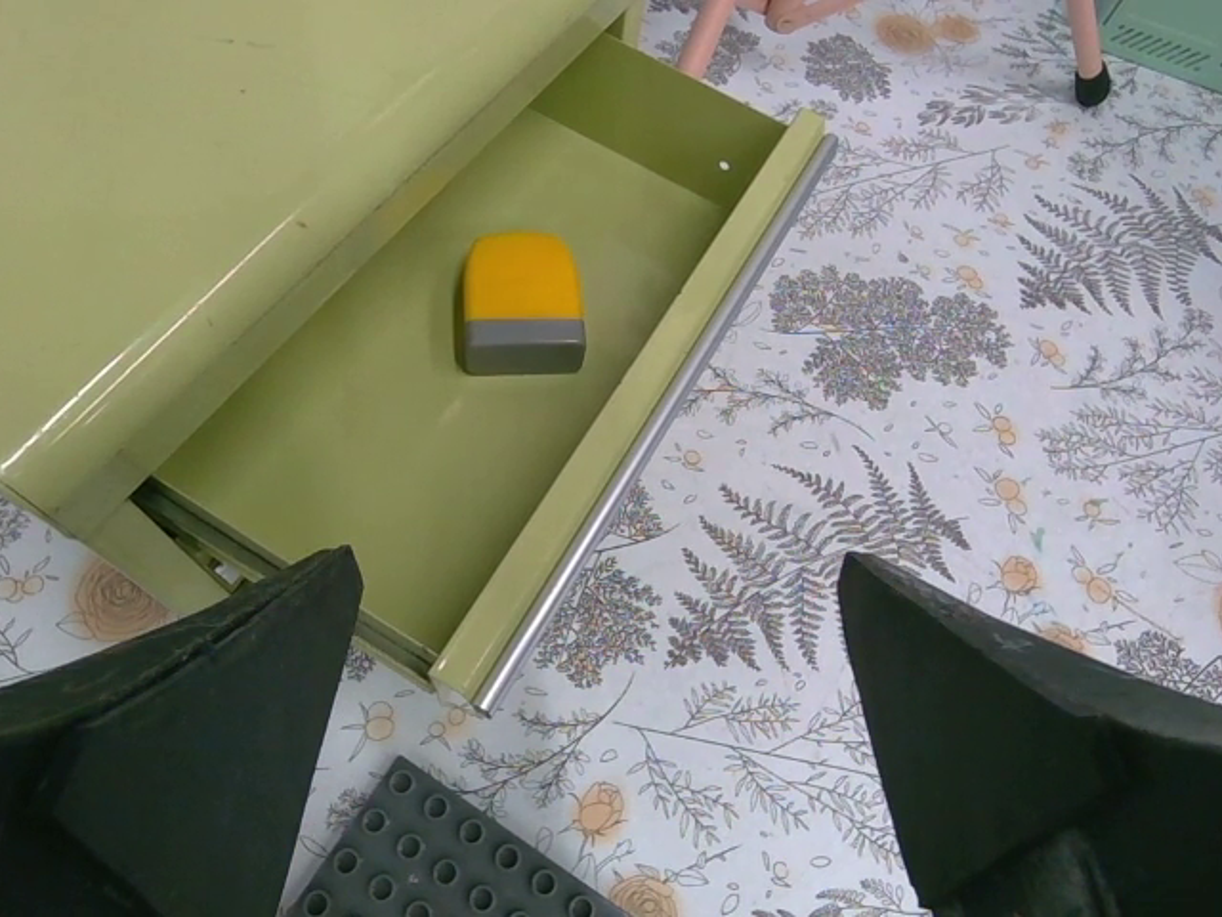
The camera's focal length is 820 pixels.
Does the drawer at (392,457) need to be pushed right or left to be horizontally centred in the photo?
right
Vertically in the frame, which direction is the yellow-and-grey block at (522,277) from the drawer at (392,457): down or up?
up
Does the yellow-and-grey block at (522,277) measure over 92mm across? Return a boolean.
False
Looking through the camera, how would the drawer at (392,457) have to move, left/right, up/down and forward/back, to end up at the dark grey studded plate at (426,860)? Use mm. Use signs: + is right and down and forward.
(+9, +147, +12)
